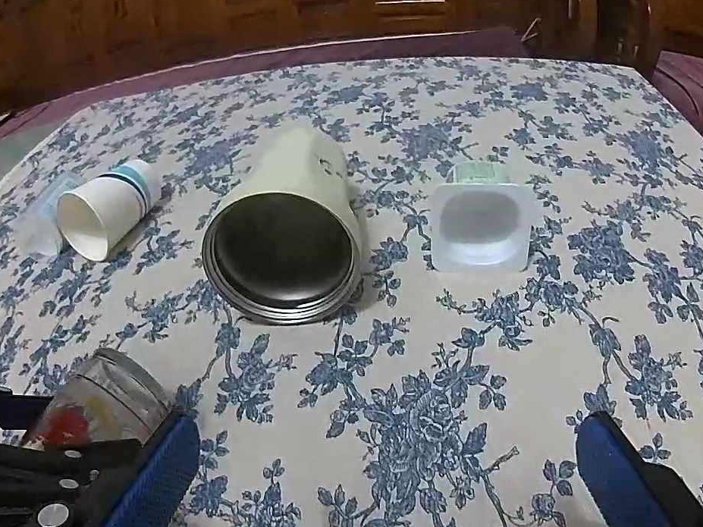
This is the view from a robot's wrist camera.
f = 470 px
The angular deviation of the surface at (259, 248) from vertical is 21 deg.
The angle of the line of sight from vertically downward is 49 deg.
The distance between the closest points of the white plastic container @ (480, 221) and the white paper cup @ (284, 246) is 44 millimeters.
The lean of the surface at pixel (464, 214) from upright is 7 deg.
